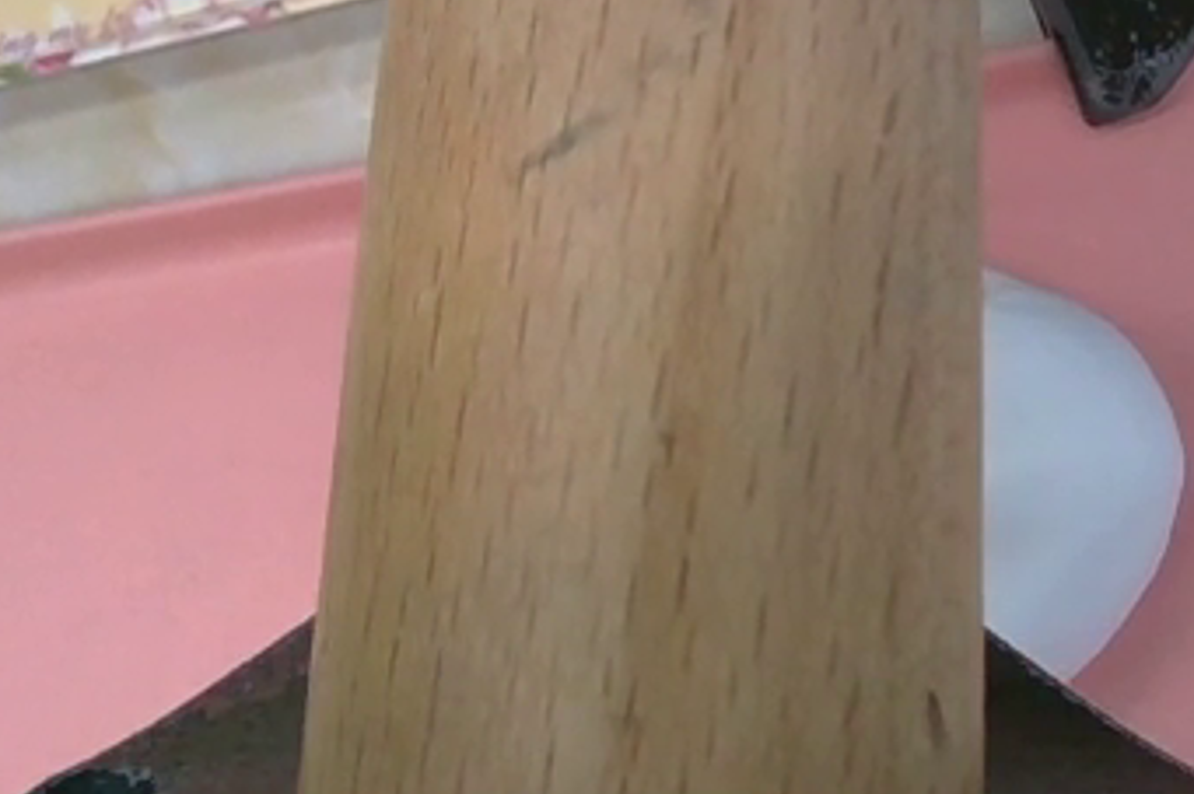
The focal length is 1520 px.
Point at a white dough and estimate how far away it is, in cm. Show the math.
Location: (1083, 435)
Edge pixels: (1085, 309), (1085, 666)
Span in pixels = 666 − 309 = 357 px
Actual span ≈ 5.3 cm
Distance from the camera = focal length × actual span / span in pixels = 1520 × 5.3 / 357 = 22.6 cm
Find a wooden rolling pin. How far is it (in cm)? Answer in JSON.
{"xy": [639, 792], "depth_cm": 6.5}
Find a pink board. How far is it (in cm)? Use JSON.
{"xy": [12, 424], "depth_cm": 24.6}
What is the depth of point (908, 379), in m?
0.075
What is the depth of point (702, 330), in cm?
7.1
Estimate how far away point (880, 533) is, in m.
0.072
